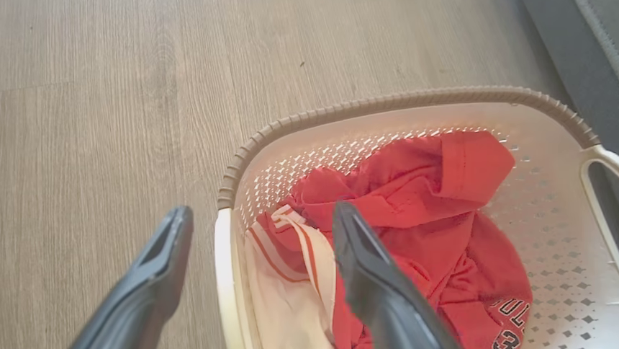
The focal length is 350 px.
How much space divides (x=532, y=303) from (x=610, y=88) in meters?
0.230

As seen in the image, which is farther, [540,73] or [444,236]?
[540,73]

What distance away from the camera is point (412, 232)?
1.051 ft

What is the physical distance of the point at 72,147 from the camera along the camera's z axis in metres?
0.369

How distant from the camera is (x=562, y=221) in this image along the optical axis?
31.6 cm

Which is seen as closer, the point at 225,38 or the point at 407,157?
the point at 407,157

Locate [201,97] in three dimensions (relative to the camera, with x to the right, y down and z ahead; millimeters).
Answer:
(-133, -94, 417)

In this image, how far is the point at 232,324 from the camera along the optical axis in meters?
0.189

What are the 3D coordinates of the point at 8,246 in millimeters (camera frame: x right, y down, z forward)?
(-306, 74, 323)

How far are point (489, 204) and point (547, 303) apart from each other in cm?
9.8

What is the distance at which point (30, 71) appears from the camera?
389 millimetres

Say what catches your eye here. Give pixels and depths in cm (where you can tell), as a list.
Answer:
- basket (389,99)
- clothes (432,209): 31.3 cm

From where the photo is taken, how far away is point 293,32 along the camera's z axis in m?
0.469

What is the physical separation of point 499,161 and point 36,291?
1.451 feet

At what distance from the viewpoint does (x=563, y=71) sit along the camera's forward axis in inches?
16.82

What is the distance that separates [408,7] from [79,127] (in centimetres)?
46.9

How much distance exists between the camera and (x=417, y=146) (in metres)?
0.315

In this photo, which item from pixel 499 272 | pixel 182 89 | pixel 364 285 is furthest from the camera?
pixel 182 89
